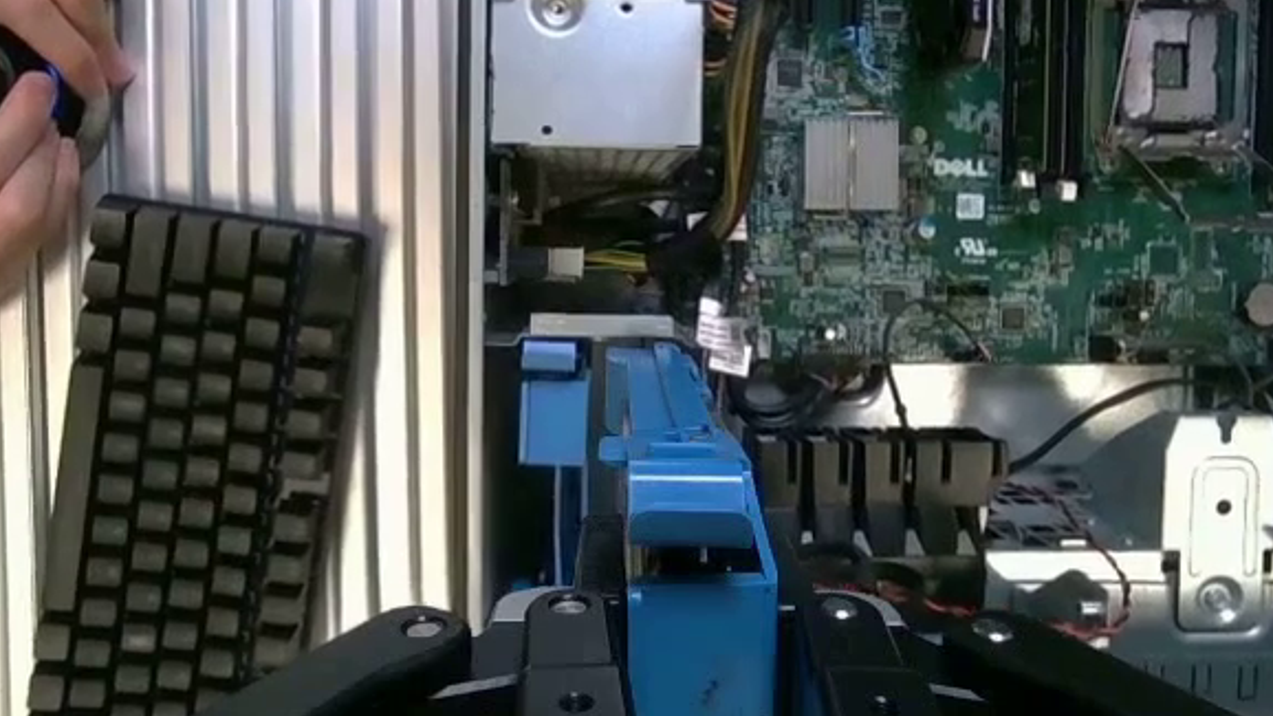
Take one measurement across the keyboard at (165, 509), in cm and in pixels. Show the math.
Actual size ≈ 12.3 cm
Endpoints: (55, 493), (323, 532)
Size in the image = √((323 - 55)² + (532 - 493)²) = 271 px
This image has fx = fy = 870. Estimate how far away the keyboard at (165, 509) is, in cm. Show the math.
Distance from the camera = focal length · actual size / size in the image = 870 · 12.3 / 271 = 39.5 cm
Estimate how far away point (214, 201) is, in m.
0.423
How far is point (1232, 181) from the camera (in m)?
0.416
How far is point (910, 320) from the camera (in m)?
0.414
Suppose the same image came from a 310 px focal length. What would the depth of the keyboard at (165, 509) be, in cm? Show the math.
Distance from the camera = focal length · actual size / size in the image = 310 · 12.3 / 271 = 14.1 cm
